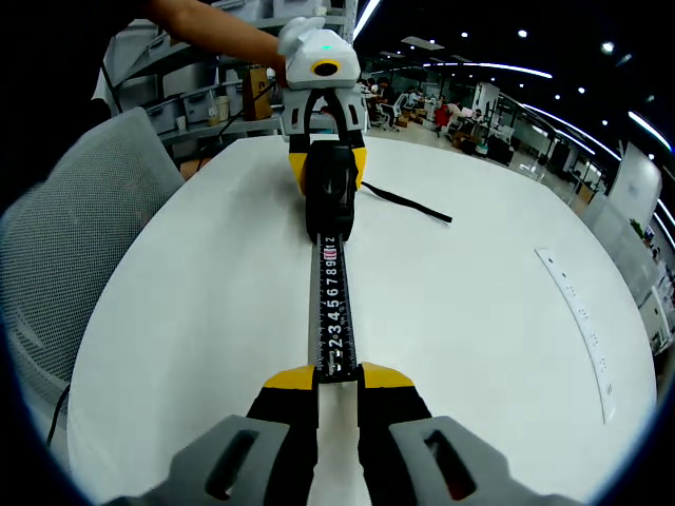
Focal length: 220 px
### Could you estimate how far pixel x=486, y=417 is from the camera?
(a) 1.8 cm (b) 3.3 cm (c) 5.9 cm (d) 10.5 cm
(d) 10.5 cm

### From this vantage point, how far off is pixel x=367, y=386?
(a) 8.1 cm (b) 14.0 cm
(a) 8.1 cm

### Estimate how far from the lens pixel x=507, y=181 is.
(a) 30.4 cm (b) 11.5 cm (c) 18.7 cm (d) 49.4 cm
(d) 49.4 cm

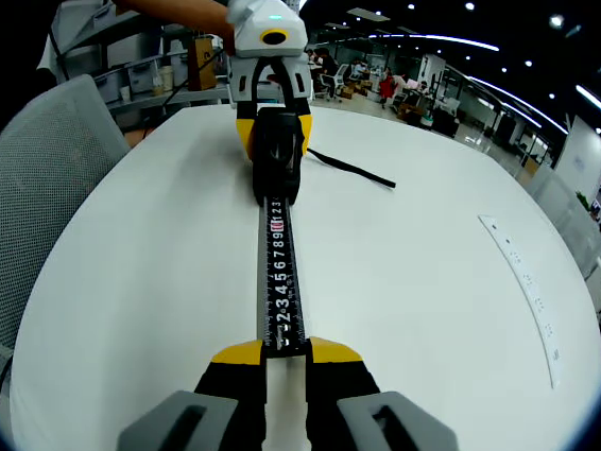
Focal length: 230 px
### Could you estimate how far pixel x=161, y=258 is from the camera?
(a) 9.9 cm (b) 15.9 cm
(b) 15.9 cm

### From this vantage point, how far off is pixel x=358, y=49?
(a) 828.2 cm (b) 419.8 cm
(b) 419.8 cm

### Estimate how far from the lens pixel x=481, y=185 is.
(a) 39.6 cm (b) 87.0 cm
(a) 39.6 cm

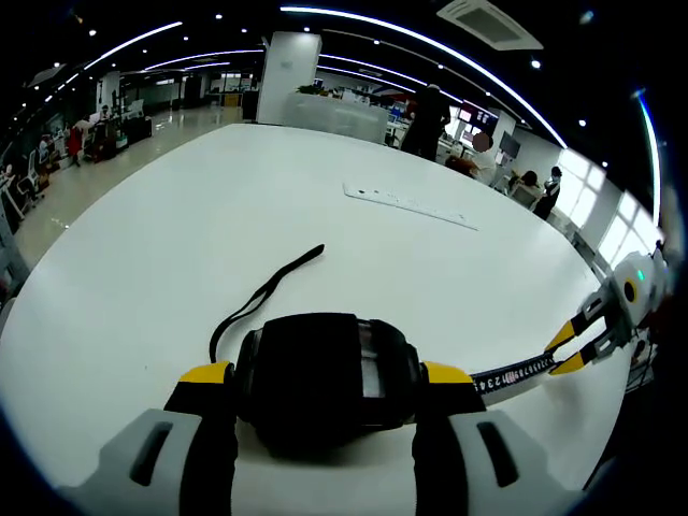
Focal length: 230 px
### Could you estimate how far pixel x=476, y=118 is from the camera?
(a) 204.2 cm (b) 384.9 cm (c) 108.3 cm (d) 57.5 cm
(b) 384.9 cm

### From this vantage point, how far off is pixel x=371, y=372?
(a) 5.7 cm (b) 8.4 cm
(b) 8.4 cm

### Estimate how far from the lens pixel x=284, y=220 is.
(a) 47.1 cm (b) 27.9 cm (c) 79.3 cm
(b) 27.9 cm

